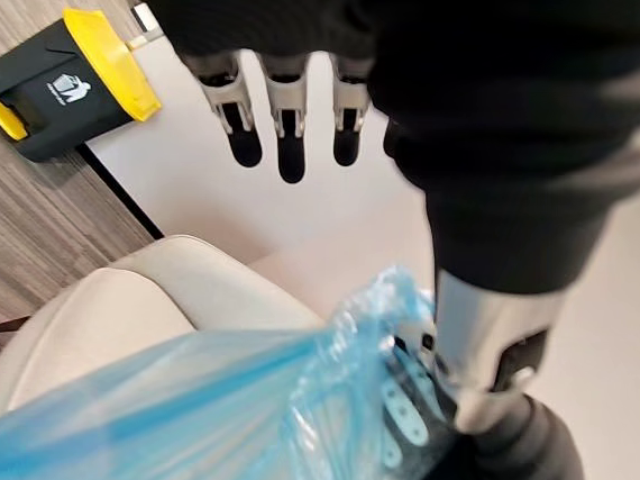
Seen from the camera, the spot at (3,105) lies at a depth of 932 mm.
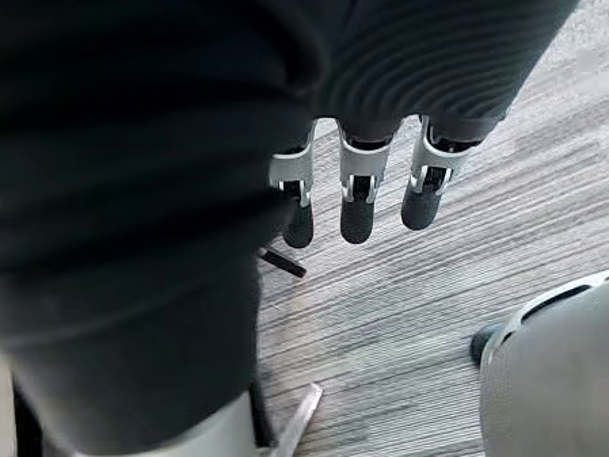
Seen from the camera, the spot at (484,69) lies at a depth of 78 mm.
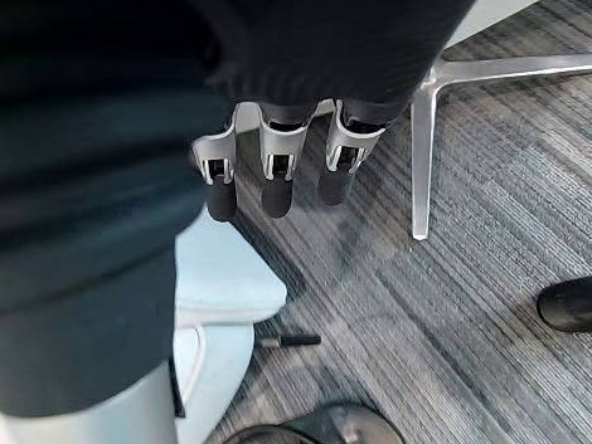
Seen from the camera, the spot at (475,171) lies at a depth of 597 mm.
